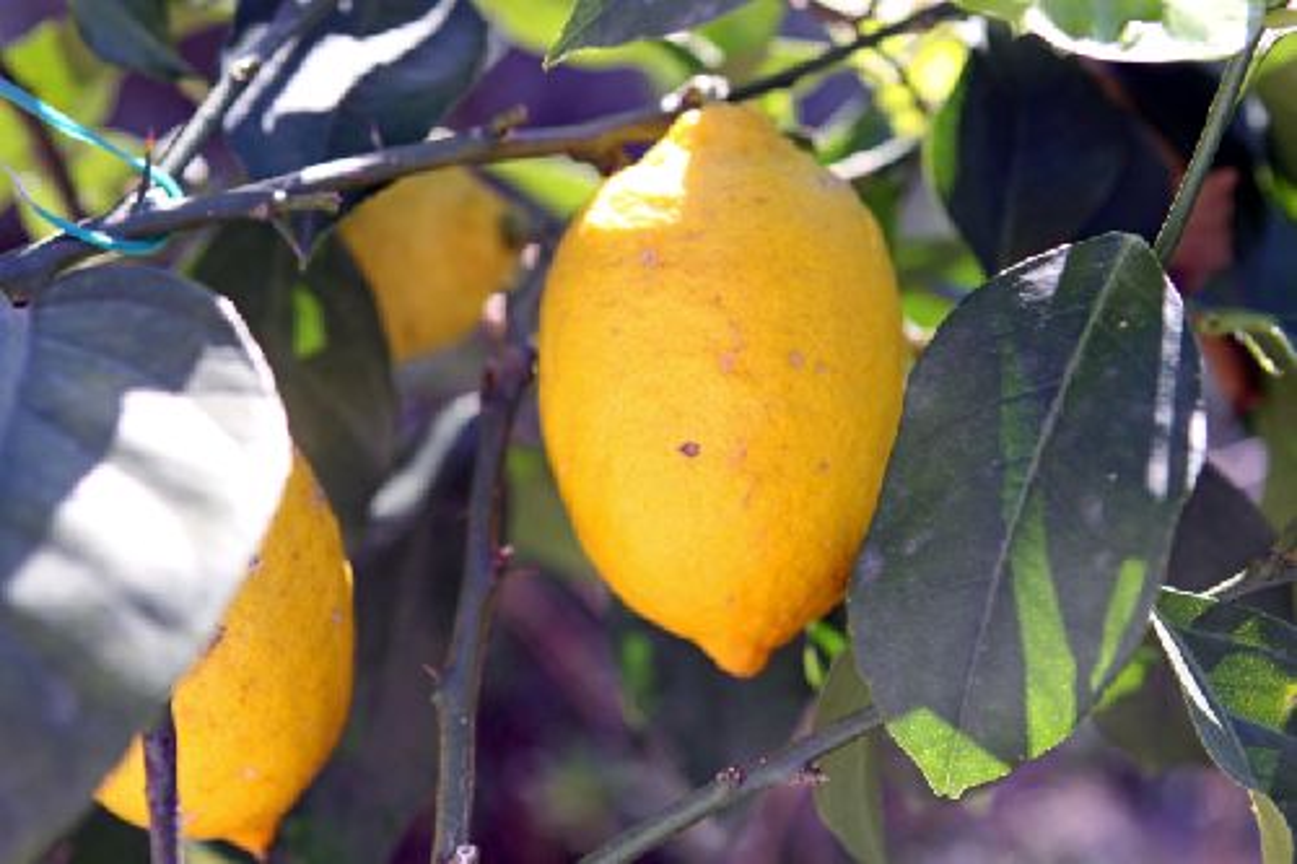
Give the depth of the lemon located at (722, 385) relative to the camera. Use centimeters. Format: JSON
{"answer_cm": 52.9}
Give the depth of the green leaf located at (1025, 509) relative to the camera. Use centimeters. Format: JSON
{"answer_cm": 49.4}
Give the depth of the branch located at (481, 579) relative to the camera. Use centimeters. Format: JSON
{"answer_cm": 57.9}
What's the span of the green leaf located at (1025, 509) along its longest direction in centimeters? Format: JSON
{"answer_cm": 8.9}
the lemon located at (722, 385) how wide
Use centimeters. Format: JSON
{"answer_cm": 6.0}
